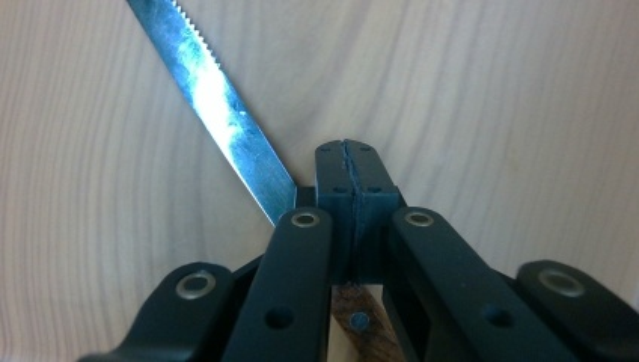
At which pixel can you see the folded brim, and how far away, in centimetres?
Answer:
not in the image
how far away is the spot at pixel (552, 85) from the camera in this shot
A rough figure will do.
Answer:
11 cm
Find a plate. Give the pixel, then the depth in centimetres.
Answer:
not in this picture
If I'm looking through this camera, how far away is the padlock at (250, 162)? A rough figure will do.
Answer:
not in the image
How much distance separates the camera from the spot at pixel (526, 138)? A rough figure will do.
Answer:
11 cm
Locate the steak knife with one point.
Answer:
(219, 98)
